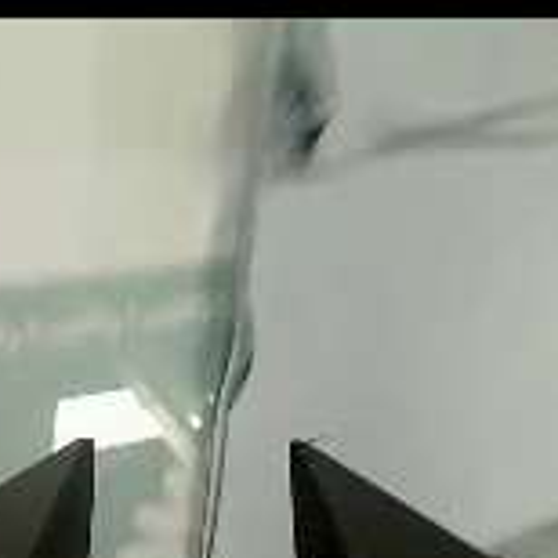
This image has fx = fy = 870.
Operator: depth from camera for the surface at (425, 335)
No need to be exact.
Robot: 39 cm
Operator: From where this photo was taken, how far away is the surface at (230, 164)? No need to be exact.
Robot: 29 cm
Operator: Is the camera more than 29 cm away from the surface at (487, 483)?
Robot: Yes
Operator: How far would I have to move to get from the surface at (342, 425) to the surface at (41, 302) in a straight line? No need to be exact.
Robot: 17 cm
